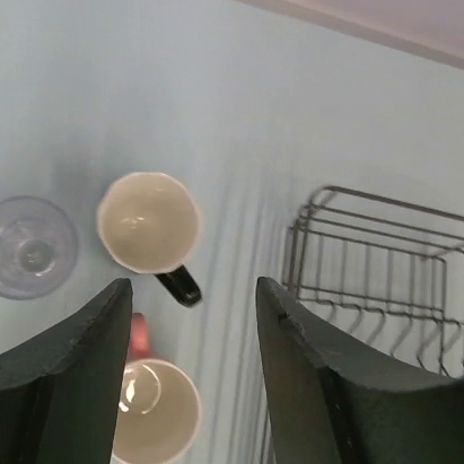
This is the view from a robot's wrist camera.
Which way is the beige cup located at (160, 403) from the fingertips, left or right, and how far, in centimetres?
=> Left by 3.2 cm.
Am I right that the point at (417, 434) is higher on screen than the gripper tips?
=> No.
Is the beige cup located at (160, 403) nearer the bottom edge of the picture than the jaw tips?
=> Yes.
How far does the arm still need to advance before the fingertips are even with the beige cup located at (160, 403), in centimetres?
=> 5.5 cm.
